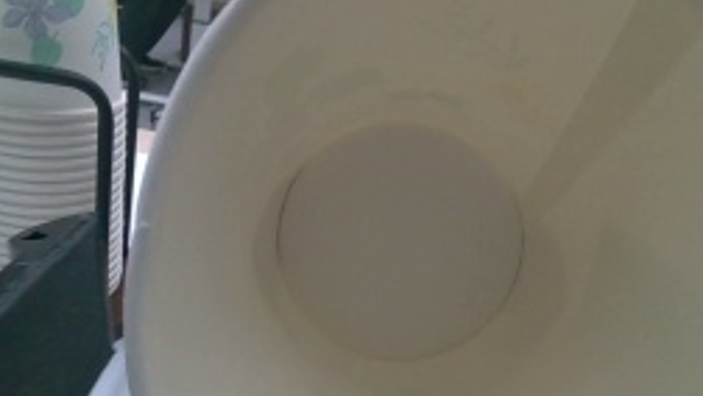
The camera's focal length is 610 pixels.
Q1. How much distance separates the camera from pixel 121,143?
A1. 267 millimetres

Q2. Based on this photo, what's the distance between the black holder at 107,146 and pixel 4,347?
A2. 192 millimetres

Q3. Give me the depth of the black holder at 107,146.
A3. 240 millimetres

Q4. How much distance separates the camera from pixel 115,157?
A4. 259 millimetres

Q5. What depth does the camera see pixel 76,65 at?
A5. 235 millimetres

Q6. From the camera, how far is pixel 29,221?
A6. 248 millimetres

